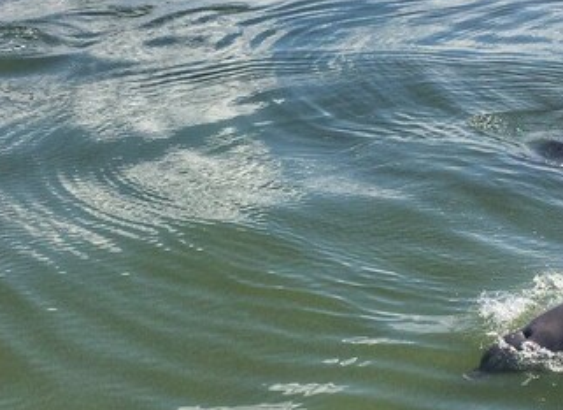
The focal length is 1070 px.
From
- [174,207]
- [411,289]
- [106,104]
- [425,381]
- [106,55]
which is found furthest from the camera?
[106,55]

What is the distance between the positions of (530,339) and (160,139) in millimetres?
6494

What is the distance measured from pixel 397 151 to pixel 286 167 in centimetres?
147

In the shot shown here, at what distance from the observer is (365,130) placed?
13.7m

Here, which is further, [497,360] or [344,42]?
[344,42]

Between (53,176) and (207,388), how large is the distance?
5015 millimetres

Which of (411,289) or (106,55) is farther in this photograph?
(106,55)

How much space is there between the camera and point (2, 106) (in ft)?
48.2

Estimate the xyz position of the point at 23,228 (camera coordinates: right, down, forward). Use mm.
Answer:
(-2557, 234, 10570)

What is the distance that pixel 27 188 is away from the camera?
38.1ft

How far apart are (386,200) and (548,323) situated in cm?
347

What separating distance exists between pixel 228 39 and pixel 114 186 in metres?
7.45

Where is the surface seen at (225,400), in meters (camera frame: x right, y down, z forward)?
(-0.40, 1.38, 7.55)

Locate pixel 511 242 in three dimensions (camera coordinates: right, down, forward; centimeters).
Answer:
(221, 36, 1028)

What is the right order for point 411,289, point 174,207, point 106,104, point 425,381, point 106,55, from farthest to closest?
point 106,55, point 106,104, point 174,207, point 411,289, point 425,381

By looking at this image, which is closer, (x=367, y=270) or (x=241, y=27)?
(x=367, y=270)

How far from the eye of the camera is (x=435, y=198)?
37.3 feet

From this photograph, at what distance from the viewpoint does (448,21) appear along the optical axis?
65.2ft

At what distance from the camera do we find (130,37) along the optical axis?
1869 centimetres

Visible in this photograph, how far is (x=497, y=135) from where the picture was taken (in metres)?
13.6

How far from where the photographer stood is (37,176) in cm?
1200

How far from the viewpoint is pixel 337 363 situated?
8029mm

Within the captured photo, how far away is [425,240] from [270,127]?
161 inches
